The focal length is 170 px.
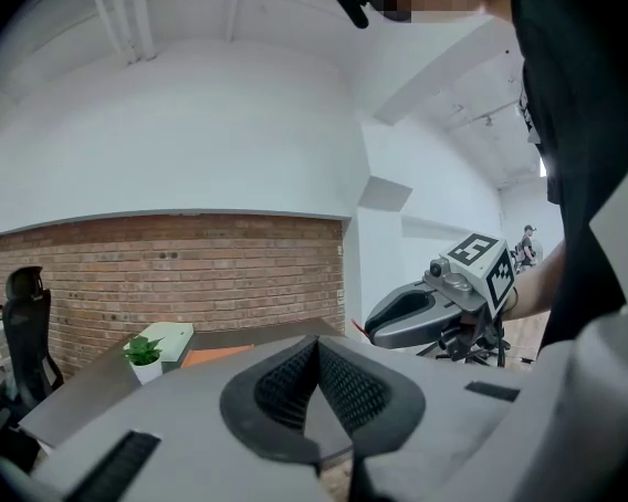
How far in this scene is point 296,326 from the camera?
37.69 inches

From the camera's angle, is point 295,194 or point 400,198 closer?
point 295,194

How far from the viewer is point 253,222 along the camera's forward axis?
0.990 metres

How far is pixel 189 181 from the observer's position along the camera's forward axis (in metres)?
0.735

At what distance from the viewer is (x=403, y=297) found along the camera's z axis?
0.202 m

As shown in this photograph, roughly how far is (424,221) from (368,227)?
83.9cm

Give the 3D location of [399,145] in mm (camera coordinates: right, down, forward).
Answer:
(637, -798, 1054)

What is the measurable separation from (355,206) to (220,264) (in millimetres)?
911

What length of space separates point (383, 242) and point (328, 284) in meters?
0.482

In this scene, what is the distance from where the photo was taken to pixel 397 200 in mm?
1111

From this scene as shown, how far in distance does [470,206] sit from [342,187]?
8.192 ft

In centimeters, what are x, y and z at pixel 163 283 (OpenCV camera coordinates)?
(-86.0, 18.1, 75.7)

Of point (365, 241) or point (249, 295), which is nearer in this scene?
point (249, 295)

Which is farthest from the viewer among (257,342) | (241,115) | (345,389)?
(241,115)

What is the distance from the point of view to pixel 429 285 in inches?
7.83

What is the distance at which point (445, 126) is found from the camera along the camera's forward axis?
183.2cm

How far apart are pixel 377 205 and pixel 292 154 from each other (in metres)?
0.657

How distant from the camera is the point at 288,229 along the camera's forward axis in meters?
1.074

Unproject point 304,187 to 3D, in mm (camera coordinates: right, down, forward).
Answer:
(-58, -387, 981)

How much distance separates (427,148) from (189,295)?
8.915 feet

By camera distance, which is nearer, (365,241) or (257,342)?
(257,342)

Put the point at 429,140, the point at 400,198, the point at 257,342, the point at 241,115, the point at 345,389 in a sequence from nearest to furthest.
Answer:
1. the point at 345,389
2. the point at 257,342
3. the point at 241,115
4. the point at 400,198
5. the point at 429,140

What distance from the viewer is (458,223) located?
176.2 cm
